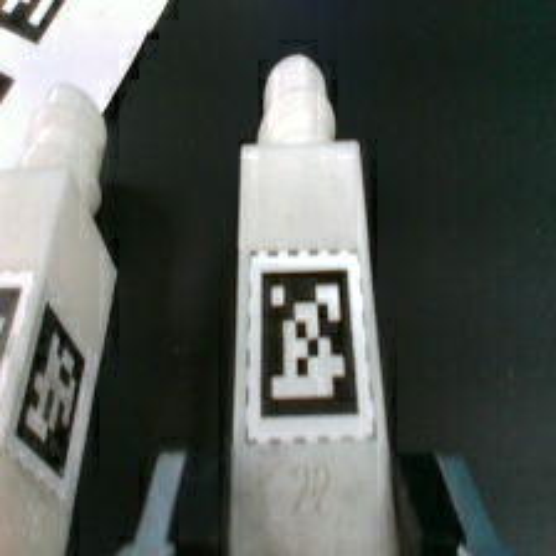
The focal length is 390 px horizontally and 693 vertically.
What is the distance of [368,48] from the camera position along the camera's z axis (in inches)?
6.19

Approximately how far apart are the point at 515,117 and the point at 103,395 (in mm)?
148

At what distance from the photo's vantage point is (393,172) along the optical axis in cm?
13.6

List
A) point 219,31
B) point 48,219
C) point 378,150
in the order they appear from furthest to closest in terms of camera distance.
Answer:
point 219,31 > point 378,150 > point 48,219

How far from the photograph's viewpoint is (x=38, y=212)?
0.348 ft

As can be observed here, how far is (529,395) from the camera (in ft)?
0.35

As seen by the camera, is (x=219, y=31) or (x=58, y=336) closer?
(x=58, y=336)

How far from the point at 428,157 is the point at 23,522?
0.13 meters

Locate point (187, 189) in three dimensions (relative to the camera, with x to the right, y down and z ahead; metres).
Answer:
(-0.035, -0.017, 0.143)

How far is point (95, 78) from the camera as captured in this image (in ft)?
0.55

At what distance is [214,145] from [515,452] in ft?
0.37

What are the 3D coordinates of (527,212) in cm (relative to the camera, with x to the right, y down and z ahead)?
(7.9, -1.1, 12.6)

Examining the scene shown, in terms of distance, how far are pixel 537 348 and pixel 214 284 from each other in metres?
0.10

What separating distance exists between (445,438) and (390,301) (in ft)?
0.09

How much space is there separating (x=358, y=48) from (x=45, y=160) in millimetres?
114

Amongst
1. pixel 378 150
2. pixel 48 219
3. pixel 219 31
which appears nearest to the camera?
pixel 48 219

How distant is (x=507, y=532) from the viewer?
98 millimetres

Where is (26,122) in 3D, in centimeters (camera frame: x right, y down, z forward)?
(-10.6, -3.5, 16.2)

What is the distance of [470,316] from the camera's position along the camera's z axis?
0.383 feet

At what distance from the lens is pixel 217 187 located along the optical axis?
142mm

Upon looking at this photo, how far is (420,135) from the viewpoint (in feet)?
0.46

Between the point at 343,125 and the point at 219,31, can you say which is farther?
the point at 219,31

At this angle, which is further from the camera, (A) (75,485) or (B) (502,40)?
(B) (502,40)
